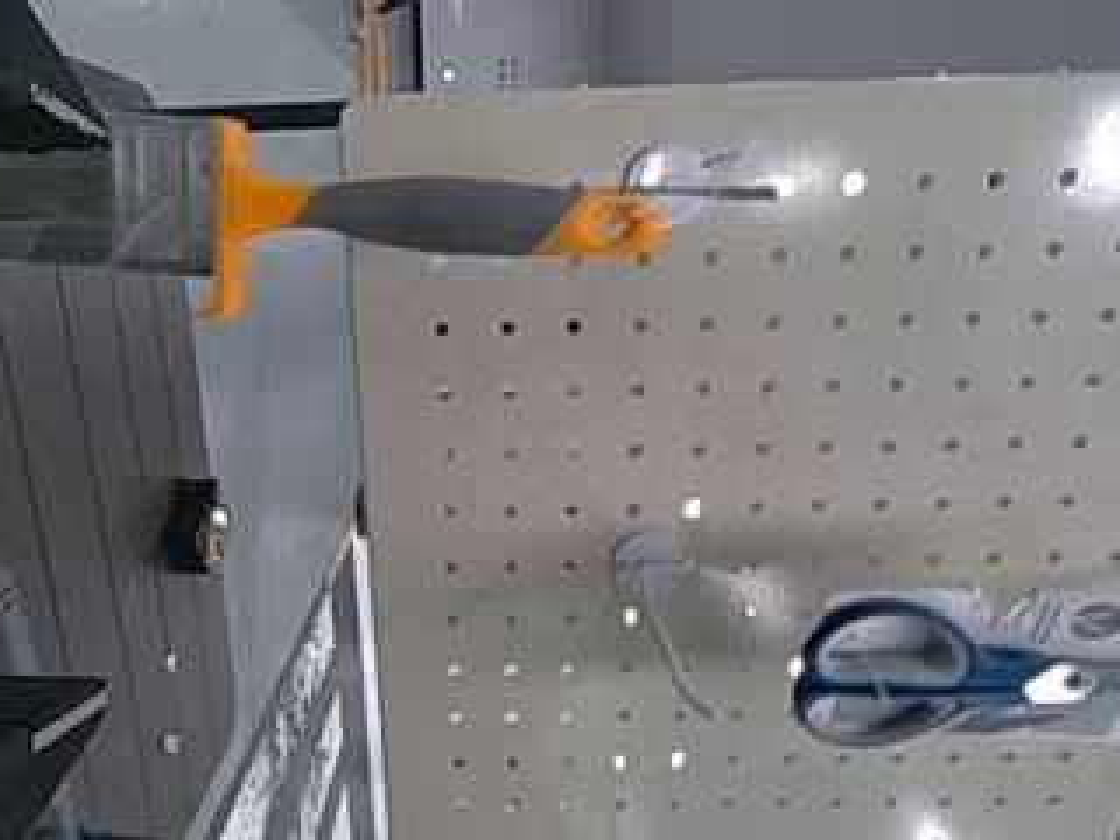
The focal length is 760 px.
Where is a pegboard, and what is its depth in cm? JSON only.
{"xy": [887, 369], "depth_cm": 33.5}
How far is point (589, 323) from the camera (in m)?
0.333
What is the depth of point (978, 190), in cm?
31.2
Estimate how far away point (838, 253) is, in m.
0.321
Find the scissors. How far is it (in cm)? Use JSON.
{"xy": [897, 677], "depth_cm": 28.1}
